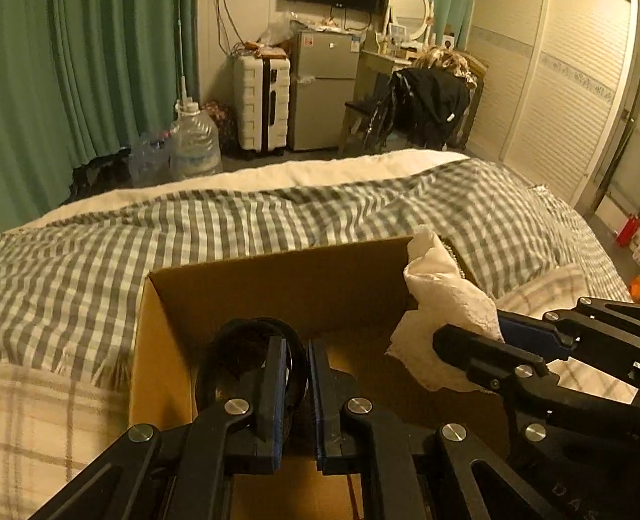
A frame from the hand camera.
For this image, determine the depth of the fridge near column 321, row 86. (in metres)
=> 1.646m.
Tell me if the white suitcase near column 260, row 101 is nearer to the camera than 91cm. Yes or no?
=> No.
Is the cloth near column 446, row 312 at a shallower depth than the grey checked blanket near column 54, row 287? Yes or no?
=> Yes.
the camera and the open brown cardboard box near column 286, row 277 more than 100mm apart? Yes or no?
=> Yes.
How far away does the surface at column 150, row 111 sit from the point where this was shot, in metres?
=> 1.650m.
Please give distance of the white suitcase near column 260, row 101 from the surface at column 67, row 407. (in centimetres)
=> 172.6cm.
